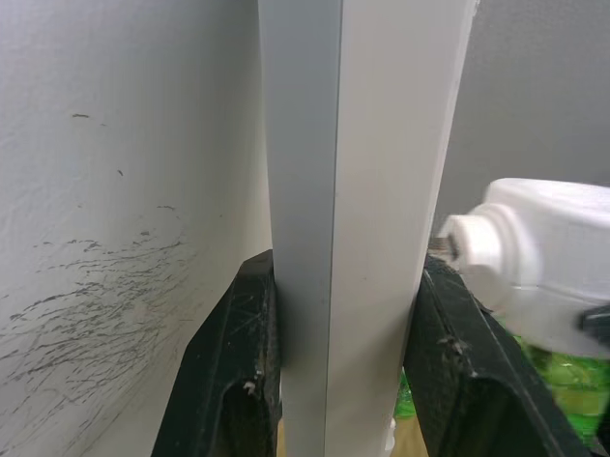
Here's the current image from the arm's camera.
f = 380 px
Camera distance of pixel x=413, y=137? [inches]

Seen from the camera, pixel x=413, y=137 lies at a depth of 2.4 in.

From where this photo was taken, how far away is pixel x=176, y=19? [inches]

The camera is separated from pixel x=176, y=19 by 3.4 in.

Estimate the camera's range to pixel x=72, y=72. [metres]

The estimated depth of pixel x=72, y=72 from the camera is 0.068 m.

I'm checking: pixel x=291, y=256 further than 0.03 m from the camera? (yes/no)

yes

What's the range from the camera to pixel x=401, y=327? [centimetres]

The depth of pixel x=401, y=327 is 7.7 cm.

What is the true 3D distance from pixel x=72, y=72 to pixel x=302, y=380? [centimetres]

The 3D distance between pixel x=72, y=72 and pixel x=302, y=380 comes to 7.7 cm.

